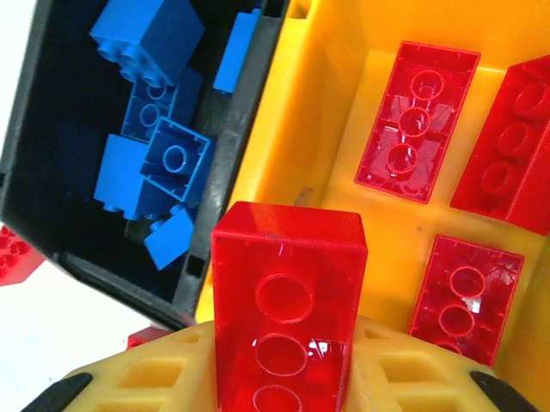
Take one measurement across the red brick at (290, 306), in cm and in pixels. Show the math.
Physical size ~ 3.0 cm
Edge pixels: (214, 306), (357, 306)
Size in pixels = 357 - 214 = 143 px
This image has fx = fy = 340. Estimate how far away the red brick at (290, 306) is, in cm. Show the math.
Depth = focal length * physical size / size in pixels = 340 * 3.0 / 143 = 7.1 cm
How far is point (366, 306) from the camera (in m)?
0.168
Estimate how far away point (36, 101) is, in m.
0.152
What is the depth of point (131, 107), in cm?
19.3
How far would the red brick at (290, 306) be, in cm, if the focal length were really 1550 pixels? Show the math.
Depth = focal length * physical size / size in pixels = 1550 * 3.0 / 143 = 32.5 cm
